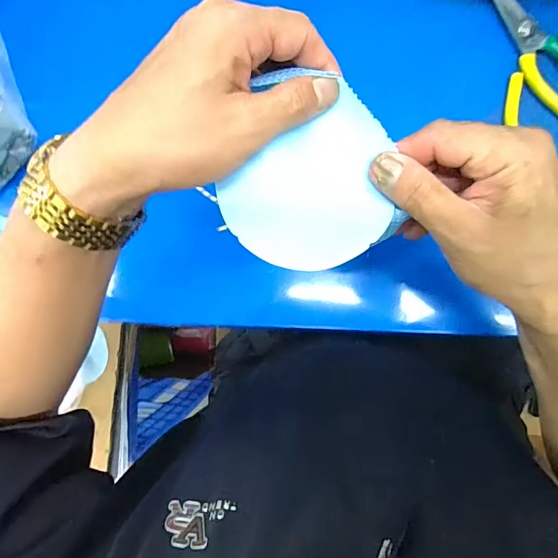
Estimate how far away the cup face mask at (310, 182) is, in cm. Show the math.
Edges: (310, 69), (310, 271)
Real size ≈ 10.9 cm
Size in pixels = 271 − 69 = 202 px
Focal length ≈ 390 px
Depth = focal length × real size / size in pixels = 390 × 10.9 / 202 = 21.0 cm
